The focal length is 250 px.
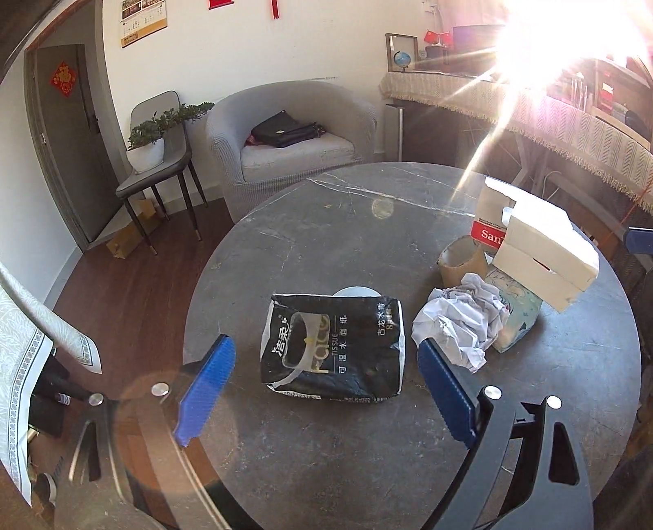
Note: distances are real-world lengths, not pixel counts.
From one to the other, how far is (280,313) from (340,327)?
0.033 meters

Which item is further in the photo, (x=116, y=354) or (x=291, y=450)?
(x=116, y=354)

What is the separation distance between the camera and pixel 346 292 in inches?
6.53

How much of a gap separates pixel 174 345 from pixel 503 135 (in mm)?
1881

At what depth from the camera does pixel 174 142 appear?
107.1 cm

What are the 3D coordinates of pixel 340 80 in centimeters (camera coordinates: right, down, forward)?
(10.2, -117.0, 121.7)

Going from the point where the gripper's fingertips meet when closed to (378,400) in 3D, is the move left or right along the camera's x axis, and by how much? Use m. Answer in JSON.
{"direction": "right", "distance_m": 0.030}

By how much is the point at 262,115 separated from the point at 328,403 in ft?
4.652

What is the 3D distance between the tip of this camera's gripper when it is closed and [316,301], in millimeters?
18

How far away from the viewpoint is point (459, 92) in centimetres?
77.2

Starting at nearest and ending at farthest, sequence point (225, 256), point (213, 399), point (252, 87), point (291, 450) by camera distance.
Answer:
point (213, 399), point (291, 450), point (225, 256), point (252, 87)

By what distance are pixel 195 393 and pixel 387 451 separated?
0.318 ft

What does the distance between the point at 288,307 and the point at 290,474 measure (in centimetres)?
9.2

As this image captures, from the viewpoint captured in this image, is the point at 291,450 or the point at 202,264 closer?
the point at 291,450

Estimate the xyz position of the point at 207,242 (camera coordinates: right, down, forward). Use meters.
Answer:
(-0.591, -0.140, 1.170)

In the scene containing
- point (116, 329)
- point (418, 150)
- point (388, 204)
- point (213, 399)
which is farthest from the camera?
point (418, 150)

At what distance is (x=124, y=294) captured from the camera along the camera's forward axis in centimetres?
95.5

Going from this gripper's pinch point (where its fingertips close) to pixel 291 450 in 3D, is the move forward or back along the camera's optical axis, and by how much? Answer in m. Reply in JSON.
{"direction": "back", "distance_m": 0.024}

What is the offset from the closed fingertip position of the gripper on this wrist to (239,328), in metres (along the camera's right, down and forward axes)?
(-0.060, 0.007, 0.038)

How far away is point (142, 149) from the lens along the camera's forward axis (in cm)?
86.7

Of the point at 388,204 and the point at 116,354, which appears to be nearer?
the point at 388,204

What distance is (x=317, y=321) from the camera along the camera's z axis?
12.3 centimetres

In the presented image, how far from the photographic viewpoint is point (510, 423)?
48 mm

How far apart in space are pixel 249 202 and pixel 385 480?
3.392 feet

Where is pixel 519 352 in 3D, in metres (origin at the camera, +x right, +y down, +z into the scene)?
(0.134, 0.057, 0.127)

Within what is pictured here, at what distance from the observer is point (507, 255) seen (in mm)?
143

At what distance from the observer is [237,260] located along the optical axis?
22.3 cm
